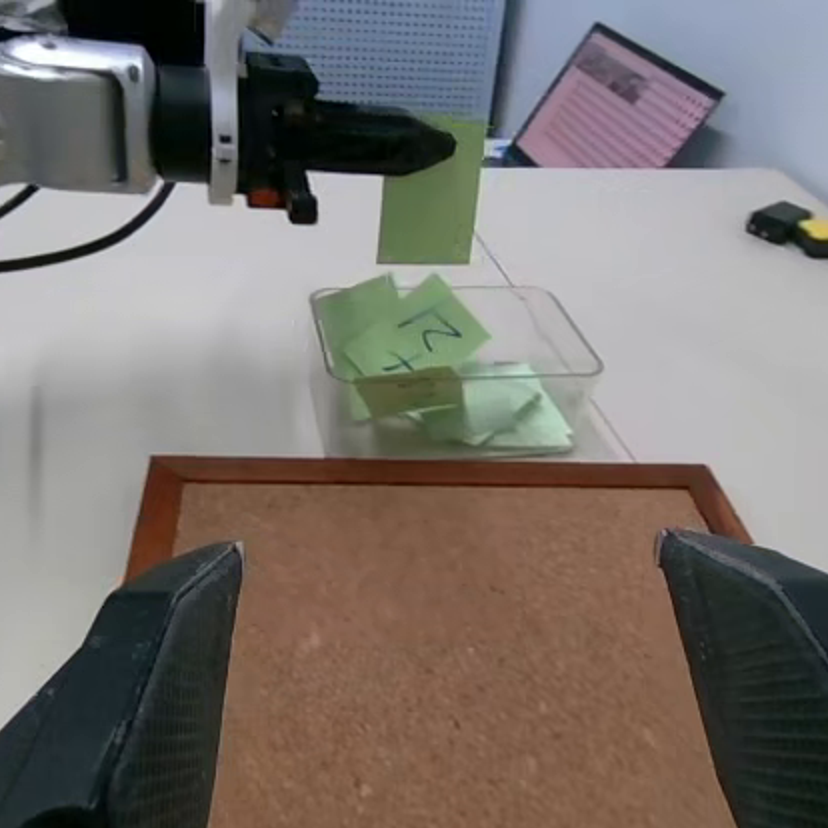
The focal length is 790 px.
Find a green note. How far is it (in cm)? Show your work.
Pixel: (429, 189)
Opposite edges: (382, 185), (476, 194)
Span in pixels = √((476 − 382)² + (194 − 185)²) = 94 px
True span ≈ 4.7 cm
Distance from the camera = focal length × true span ÷ span in pixels = 790 × 4.7 ÷ 94 = 39.5 cm
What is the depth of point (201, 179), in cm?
33.8
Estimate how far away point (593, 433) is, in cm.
44.0
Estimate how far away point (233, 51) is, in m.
0.310
